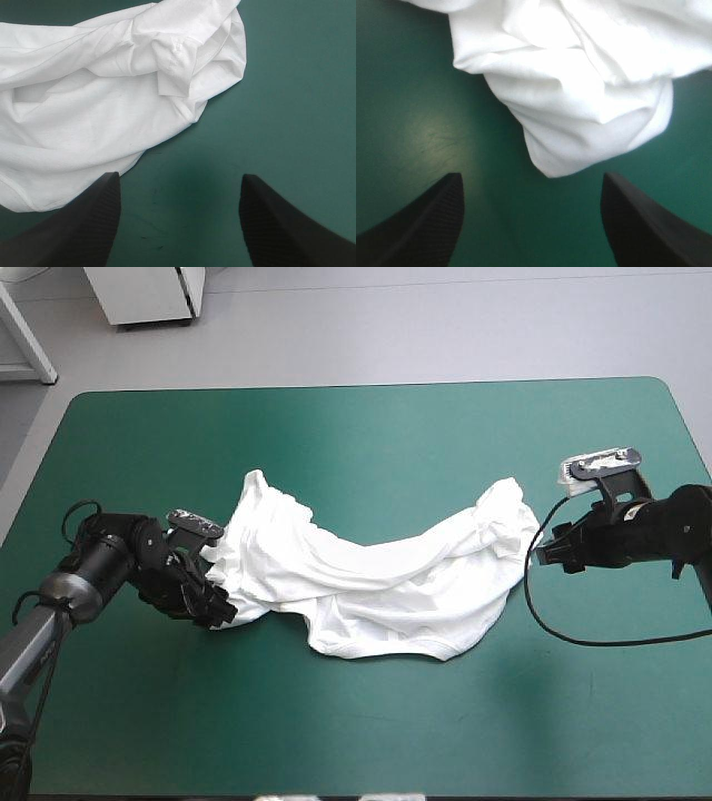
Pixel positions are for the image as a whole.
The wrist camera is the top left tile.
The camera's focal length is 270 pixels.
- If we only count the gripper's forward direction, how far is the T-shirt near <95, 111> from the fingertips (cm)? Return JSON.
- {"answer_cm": 17.8}
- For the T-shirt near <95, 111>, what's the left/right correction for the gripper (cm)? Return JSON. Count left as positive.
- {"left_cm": 9.1}
